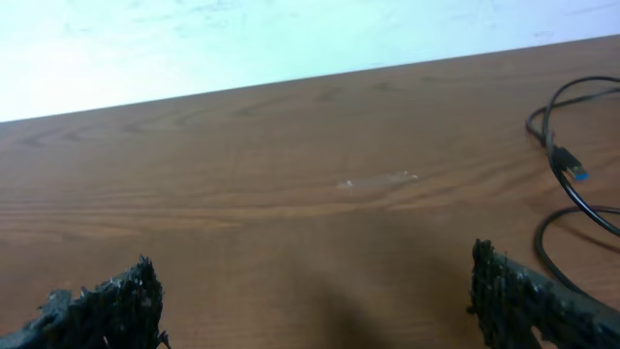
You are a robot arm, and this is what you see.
Tell me the distance from the camera to pixel column 471, row 55.
(A) 1106 mm
(B) 547 mm
(C) 270 mm
(B) 547 mm
Is pixel column 384, row 117 in front of pixel column 138, row 211, as seen from the camera?
(A) No
(B) Yes
(A) No
Which would the camera see as farther away: pixel column 143, row 242 or pixel column 468, row 238?
(A) pixel column 468, row 238
(B) pixel column 143, row 242
(B) pixel column 143, row 242
Let me check the distance from pixel column 384, row 117 to pixel column 468, row 238.
(A) 495 mm
(B) 216 mm
(C) 327 mm
(B) 216 mm
Seen from the camera, which is farther off, pixel column 229, row 293 or pixel column 567, row 99?
(A) pixel column 229, row 293
(B) pixel column 567, row 99
(B) pixel column 567, row 99
Judging from the image, how far is pixel column 138, row 211 from pixel column 143, row 242?
(A) 56 mm
(B) 34 mm
(A) 56 mm
